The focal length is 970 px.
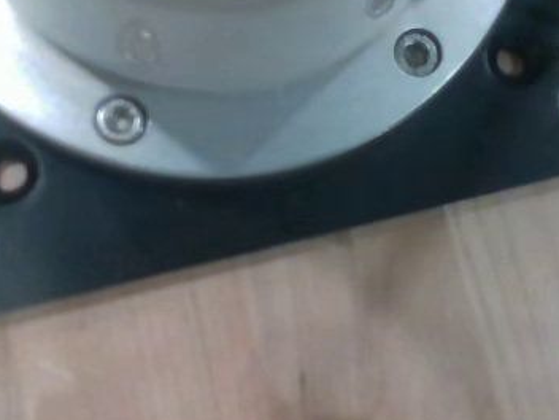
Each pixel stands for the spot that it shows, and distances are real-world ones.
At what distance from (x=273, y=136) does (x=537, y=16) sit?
0.053 m

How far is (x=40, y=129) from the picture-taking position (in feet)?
0.535

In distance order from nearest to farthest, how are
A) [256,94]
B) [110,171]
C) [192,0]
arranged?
[192,0] → [256,94] → [110,171]

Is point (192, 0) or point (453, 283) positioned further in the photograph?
point (453, 283)

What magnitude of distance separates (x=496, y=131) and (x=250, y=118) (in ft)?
0.189

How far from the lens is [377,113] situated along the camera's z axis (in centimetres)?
16.5

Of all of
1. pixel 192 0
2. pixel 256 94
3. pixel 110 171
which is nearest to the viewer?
pixel 192 0

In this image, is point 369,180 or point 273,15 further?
point 369,180

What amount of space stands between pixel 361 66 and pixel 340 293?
6.3 cm

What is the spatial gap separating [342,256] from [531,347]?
4.0cm

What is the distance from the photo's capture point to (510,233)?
0.187 metres

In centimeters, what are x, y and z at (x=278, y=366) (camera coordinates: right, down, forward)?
(0.0, 2.9, 18.1)

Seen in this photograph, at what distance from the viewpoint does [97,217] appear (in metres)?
0.176

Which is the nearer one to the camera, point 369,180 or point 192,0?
point 192,0

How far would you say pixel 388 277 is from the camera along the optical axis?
0.605ft

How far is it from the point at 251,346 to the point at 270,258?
17mm

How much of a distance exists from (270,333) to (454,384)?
0.120 feet

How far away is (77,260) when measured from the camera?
0.176 metres

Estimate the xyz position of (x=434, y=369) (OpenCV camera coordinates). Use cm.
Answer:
(2.9, 3.0, 18.3)

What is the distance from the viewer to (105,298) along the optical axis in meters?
0.180

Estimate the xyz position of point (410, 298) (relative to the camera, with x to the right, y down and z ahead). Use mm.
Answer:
(25, 17, 184)

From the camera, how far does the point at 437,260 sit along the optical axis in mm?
185

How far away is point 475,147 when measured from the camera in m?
0.183
